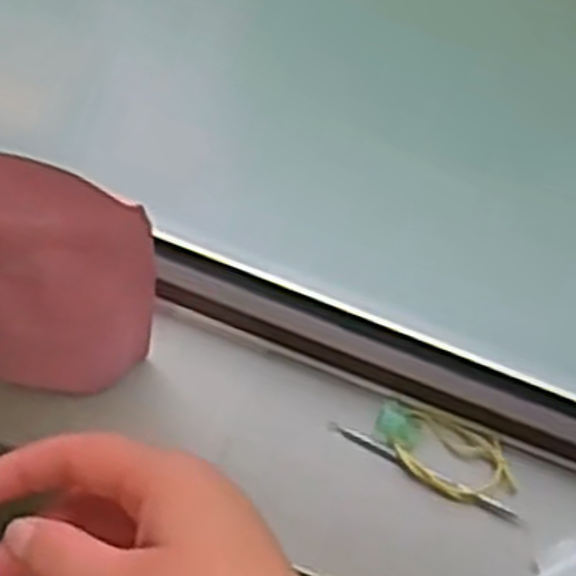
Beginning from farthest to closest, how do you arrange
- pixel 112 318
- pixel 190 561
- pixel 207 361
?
pixel 207 361 > pixel 112 318 > pixel 190 561

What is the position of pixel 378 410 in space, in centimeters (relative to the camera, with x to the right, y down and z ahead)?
(4.8, 6.5, 57.2)

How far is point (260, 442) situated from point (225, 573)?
21.8 cm

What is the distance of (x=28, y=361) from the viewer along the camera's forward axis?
554 mm

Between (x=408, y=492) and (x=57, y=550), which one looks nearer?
(x=57, y=550)

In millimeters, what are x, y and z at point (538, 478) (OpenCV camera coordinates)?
(132, 100, 564)

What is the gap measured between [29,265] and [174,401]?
0.122 meters

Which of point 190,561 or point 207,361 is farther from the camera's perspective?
point 207,361

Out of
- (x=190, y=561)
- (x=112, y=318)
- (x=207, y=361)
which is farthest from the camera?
(x=207, y=361)

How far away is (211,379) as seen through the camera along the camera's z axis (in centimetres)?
58.2

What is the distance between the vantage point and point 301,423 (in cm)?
57.3

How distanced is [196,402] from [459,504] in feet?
0.484

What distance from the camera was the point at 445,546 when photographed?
1.796 feet

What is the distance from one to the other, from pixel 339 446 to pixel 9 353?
0.175m

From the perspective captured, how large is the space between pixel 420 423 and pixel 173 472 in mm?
226

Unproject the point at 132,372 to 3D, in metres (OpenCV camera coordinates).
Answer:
(-0.083, 0.045, 0.581)

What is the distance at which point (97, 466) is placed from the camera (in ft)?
1.272

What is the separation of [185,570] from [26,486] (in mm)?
85

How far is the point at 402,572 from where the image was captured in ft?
1.764

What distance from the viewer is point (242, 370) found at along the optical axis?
0.586 m

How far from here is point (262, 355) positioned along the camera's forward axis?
1.939 feet

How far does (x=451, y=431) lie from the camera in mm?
574

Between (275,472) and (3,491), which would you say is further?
(275,472)
